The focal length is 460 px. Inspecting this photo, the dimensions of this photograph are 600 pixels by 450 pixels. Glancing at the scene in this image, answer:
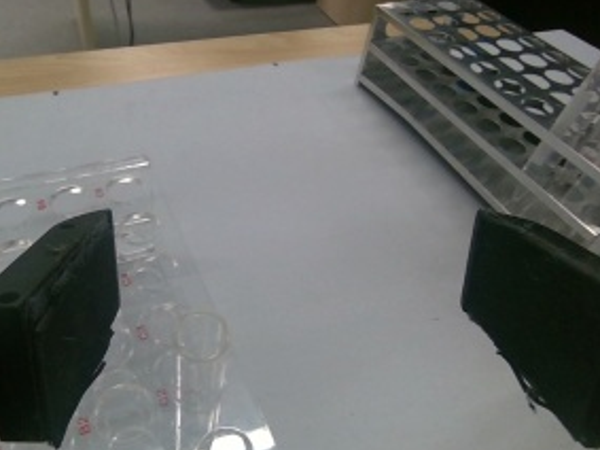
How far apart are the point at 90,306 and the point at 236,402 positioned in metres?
0.08

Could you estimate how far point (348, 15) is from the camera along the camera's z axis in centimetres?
203.3

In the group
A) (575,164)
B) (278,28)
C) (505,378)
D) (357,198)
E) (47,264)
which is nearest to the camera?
(47,264)

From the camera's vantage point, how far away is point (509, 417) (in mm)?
236

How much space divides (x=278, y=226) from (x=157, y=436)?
0.579ft

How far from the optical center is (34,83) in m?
0.38

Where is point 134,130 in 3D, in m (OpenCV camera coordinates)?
(-0.125, -0.071, 0.334)

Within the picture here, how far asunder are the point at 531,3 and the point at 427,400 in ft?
4.35

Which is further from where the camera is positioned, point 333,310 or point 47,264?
point 333,310

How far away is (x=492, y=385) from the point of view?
247 mm

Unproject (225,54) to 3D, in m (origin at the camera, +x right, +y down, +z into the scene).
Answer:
(-0.078, -0.178, 0.473)

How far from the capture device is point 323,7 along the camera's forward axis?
2.21 m

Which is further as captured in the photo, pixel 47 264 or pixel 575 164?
pixel 575 164

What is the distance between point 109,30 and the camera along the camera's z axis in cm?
172.8

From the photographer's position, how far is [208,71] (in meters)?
0.44

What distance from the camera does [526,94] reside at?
1.036 feet

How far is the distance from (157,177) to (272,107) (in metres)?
0.13
